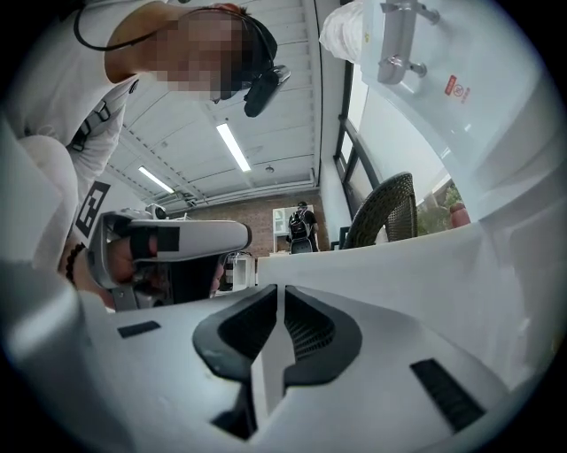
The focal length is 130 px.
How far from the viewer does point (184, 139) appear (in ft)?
7.037

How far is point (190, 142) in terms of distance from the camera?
7.326 feet

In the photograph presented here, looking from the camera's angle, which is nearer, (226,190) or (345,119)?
(345,119)

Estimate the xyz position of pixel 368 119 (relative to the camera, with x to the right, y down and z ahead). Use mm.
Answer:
(957, -1169, 1137)

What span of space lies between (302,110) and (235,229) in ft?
8.801

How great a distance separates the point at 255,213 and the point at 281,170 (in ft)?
4.534

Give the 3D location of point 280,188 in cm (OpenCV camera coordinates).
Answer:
(-10.4, -91.7, 351.4)

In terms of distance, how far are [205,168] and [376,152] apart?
3575mm

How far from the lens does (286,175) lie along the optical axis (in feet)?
11.701

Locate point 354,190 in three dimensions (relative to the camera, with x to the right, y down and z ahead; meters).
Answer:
(1.207, -0.541, 2.106)

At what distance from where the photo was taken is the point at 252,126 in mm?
2164

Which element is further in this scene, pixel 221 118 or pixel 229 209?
pixel 229 209

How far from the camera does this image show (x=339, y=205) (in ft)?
7.336

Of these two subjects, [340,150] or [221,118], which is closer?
[221,118]

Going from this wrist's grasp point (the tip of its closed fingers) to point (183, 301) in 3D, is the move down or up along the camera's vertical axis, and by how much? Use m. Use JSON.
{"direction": "down", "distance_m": 0.031}

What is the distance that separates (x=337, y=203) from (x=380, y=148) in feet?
4.068

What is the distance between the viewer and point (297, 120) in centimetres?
211.0

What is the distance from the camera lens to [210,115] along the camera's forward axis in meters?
1.768

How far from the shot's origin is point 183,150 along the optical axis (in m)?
2.398

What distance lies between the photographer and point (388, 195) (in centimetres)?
29.4

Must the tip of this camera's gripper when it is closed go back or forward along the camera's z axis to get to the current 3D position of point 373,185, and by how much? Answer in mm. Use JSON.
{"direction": "forward", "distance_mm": 1171}

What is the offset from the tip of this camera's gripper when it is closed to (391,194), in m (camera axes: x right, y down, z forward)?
(0.288, -0.127, 0.188)

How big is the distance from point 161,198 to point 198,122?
3343mm

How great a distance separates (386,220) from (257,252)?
3.258 metres

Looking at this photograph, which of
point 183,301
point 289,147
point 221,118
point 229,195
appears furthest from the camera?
point 229,195

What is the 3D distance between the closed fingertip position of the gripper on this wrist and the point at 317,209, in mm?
3481

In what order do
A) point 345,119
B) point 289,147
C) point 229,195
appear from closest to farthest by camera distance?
point 345,119
point 289,147
point 229,195
